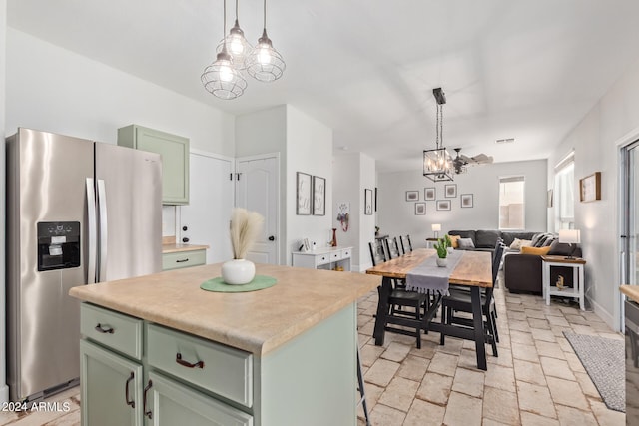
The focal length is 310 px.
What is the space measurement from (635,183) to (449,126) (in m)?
2.35

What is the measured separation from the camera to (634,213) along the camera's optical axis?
3.14 metres

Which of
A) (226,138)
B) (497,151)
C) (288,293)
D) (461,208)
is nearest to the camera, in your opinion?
(288,293)

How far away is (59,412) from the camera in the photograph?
196 cm

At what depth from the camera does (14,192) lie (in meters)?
1.98

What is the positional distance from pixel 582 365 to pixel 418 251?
2.22 m

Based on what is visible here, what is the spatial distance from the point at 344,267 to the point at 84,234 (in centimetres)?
348

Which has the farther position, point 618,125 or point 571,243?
point 571,243

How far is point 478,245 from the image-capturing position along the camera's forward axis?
25.5 ft

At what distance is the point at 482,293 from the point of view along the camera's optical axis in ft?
11.0

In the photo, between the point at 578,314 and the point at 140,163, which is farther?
the point at 578,314

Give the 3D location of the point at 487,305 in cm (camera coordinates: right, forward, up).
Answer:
(146, 272, -80)

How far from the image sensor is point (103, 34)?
8.25ft

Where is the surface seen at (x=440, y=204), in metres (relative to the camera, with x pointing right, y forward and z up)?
(3.44, 8.89, 0.25)

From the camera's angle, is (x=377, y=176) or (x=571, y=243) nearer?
(x=571, y=243)

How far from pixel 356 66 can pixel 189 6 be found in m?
1.51

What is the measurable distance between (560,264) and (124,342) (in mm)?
4999

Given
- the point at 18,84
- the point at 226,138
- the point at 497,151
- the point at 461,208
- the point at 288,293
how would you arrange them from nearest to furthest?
the point at 288,293, the point at 18,84, the point at 226,138, the point at 497,151, the point at 461,208

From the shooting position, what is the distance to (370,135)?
5.45m

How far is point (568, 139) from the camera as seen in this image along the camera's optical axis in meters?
5.37

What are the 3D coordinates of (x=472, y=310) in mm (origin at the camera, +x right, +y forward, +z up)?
(1252, 2562, -799)

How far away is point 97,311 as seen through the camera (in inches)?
50.6

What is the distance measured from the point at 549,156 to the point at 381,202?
430 cm
